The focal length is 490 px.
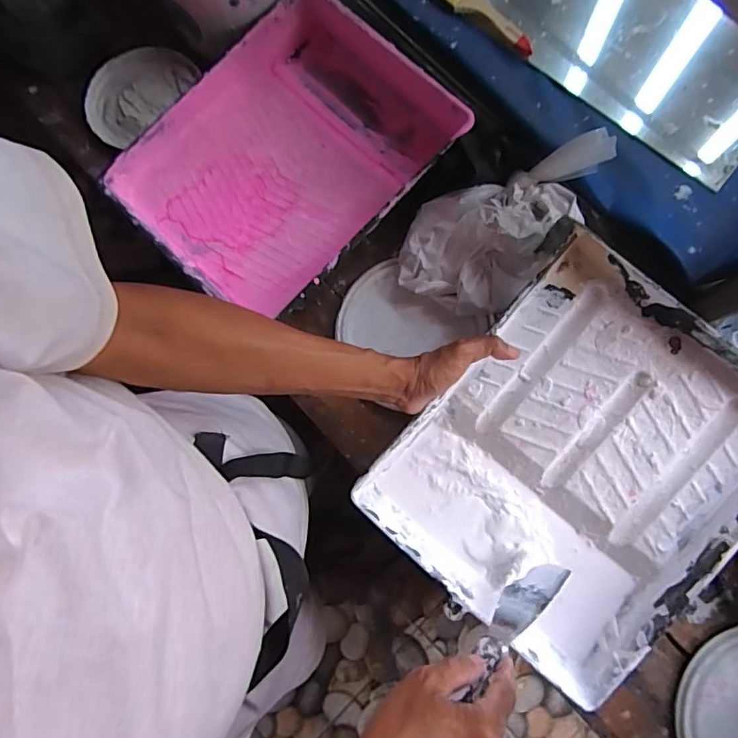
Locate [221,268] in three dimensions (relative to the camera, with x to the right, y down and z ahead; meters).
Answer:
(-0.171, -0.123, 0.600)

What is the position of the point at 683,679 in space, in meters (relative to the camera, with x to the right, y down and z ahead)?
(0.324, 0.313, 0.508)

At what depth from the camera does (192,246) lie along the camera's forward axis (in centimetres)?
60.4

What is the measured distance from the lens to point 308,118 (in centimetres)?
61.7

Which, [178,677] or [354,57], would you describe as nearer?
[178,677]

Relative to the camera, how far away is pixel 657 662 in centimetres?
52.1

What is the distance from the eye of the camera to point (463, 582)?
50.4 centimetres

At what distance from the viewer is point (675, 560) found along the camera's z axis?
0.474m

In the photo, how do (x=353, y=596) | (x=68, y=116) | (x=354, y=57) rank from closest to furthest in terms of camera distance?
(x=354, y=57), (x=68, y=116), (x=353, y=596)

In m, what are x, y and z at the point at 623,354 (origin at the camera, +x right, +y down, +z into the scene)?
(0.252, -0.016, 0.460)

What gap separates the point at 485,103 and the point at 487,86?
19 millimetres

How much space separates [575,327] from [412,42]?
16.52 inches

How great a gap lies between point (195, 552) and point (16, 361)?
0.139 metres

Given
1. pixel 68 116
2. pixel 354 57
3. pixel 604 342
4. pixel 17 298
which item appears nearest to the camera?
pixel 17 298

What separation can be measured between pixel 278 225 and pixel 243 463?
11.76 inches

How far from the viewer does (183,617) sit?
0.291 metres

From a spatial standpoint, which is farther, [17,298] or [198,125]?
[198,125]

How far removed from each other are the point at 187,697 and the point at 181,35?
71.2 centimetres

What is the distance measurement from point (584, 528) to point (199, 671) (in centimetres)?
37.3

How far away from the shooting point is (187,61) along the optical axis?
2.133 feet

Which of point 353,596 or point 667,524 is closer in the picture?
point 667,524

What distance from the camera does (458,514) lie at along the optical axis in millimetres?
528

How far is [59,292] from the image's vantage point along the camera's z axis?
0.283 meters
